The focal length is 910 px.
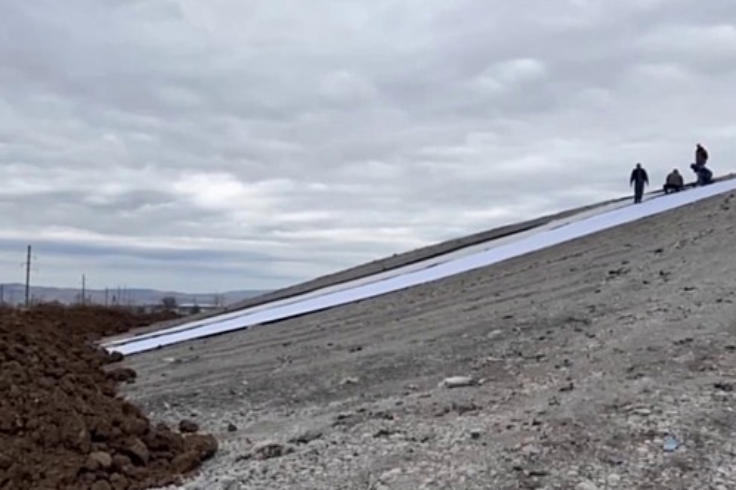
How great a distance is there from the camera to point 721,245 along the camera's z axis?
44.6ft

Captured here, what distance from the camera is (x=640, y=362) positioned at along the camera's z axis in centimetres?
733

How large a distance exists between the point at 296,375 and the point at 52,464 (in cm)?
380

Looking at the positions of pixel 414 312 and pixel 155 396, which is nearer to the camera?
pixel 155 396

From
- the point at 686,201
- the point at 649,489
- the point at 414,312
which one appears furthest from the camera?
the point at 686,201

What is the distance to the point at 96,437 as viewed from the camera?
5.69 meters

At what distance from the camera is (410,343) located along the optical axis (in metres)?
9.88

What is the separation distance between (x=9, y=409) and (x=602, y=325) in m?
5.83

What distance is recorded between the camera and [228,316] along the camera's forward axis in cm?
1832

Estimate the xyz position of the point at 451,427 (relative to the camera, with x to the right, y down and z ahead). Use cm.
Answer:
(56, 121, 604)

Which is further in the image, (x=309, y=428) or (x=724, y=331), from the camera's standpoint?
(x=724, y=331)

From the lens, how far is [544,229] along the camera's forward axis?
71.7 ft

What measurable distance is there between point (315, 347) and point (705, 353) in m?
4.68

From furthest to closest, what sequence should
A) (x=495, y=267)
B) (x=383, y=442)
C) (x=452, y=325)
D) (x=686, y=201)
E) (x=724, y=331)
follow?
(x=686, y=201)
(x=495, y=267)
(x=452, y=325)
(x=724, y=331)
(x=383, y=442)

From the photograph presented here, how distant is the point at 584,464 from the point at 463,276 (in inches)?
438

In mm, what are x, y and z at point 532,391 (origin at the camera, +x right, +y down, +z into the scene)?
(1246, 1113, 6882)

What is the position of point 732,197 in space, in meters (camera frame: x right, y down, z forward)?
(7.38, -0.97, 18.59)

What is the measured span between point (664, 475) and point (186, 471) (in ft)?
9.30

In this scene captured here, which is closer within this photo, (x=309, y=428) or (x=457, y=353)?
(x=309, y=428)

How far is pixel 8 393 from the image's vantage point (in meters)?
5.85

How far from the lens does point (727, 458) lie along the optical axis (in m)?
5.20

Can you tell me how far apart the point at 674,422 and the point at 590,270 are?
7938mm

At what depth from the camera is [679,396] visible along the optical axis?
629 centimetres
